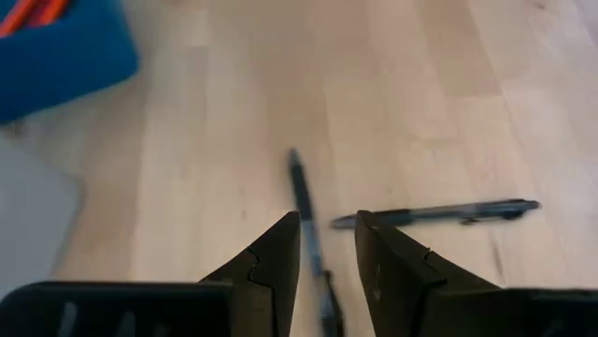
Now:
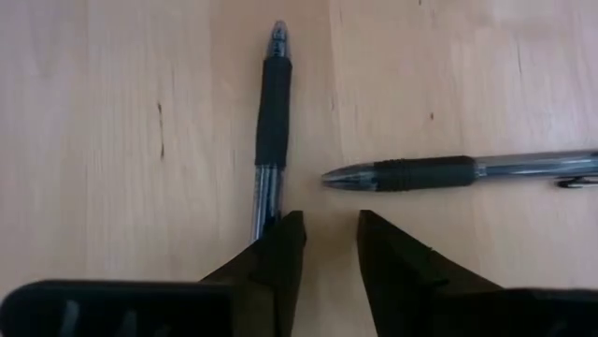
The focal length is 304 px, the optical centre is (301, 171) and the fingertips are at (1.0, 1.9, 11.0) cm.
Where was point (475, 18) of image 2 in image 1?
[410, 136]
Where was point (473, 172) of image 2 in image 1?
[410, 217]
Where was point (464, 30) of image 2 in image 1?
[405, 144]
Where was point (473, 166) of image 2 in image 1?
[409, 213]
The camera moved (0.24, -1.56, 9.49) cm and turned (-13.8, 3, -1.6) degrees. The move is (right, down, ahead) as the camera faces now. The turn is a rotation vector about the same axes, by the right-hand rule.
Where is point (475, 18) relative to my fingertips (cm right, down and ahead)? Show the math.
In image 1: (410, 136)
Lens distortion: small
Corrected for the turn = (410, 136) rotated by (13.8, -3, 1.6) degrees = (400, 63)
Shift in x = 400 − 475 = -75 px
Pixels from centre = 400 − 301 = 99 px
Depth = (focal length × move right − pixels from centre × move ahead) / shift = (304 × 0.24 − 99 × 9.49) / (-75) = (72.96 − 939.51) / (-75) = -866.55 / (-75) = 11.6 cm
Right of the camera = (x − centre x) × depth / focal length = (475 − 301) × 11.6 / 304 = 6.6 cm
Down from the camera = (y − centre y) × depth / focal length = (18 − 171) × 11.6 / 304 = -5.8 cm
Offset = (right, down, depth) − fingertips = (6.6, -5.8, 11.6) − (1.0, 1.9, 11.0) = (5.6, -7.7, 0.6) cm
If I closed now, would that point be between the fingertips? no
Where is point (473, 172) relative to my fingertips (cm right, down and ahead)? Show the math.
In image 1: (410, 217)
Lens distortion: small
Corrected for the turn = (410, 217) rotated by (13.8, -3, 1.6) degrees = (391, 146)
Shift in x = 391 − 473 = -82 px
Pixels from centre = 391 − 301 = 90 px
Depth = (focal length × move right − pixels from centre × move ahead) / shift = (304 × 0.24 − 90 × 9.49) / (-82) = (72.96 − 854.1) / (-82) = -781.14 / (-82) = 9.5 cm
Right of the camera = (x − centre x) × depth / focal length = (473 − 301) × 9.5 / 304 = 5.4 cm
Down from the camera = (y − centre y) × depth / focal length = (172 − 171) × 9.5 / 304 = 0.0 cm
Offset = (right, down, depth) − fingertips = (5.4, 0.0, 9.5) − (1.0, 1.9, 11.0) = (4.4, -1.9, -1.5) cm
If I closed now, would that point be between the fingertips? no
